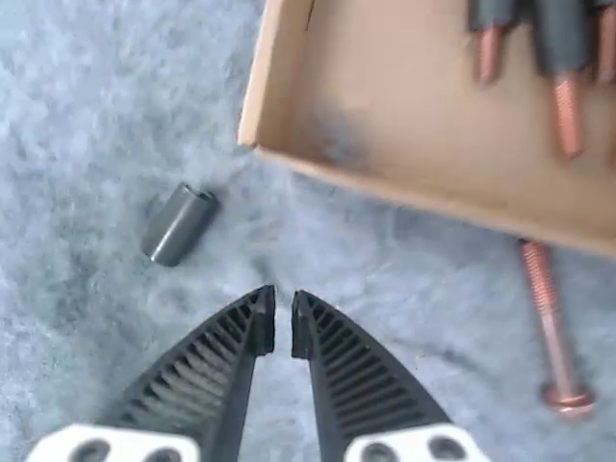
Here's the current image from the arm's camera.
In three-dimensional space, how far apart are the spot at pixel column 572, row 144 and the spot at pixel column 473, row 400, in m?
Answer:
0.114 m
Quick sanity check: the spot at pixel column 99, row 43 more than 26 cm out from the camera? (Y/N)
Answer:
N
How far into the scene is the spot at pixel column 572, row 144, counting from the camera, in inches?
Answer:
6.6 in
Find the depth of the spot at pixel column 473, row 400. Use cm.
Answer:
19.2 cm
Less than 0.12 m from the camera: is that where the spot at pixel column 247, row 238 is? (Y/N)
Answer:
N
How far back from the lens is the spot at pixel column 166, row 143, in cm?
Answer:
20.7 cm
